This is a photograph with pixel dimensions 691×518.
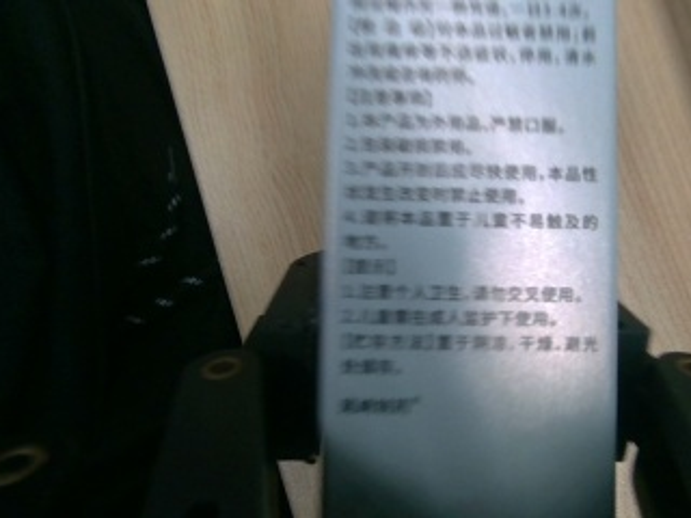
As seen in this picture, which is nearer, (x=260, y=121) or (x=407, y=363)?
(x=407, y=363)

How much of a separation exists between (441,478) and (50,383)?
158 mm

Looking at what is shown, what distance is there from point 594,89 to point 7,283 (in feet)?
0.61

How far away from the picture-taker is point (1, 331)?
0.17 metres

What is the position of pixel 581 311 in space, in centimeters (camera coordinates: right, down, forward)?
(3.2, 0.7, 6.1)

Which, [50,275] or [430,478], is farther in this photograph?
[50,275]

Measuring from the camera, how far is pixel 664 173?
138 mm

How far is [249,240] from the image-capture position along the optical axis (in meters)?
0.15

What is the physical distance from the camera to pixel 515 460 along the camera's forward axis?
0.200 feet

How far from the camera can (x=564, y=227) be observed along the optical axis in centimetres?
6.1

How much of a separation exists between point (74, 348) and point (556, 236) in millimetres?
170

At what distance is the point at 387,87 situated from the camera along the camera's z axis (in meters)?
0.06

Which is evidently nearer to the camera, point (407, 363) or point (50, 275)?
point (407, 363)

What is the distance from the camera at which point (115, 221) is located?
0.612 ft

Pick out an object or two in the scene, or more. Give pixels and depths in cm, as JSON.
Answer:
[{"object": "small pale grey-blue box", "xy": [471, 260], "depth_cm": 6.2}]

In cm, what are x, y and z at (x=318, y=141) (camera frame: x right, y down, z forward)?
(-0.8, -3.7, 14.9)

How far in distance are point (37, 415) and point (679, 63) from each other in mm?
242

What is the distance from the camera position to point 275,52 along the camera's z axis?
0.496 feet
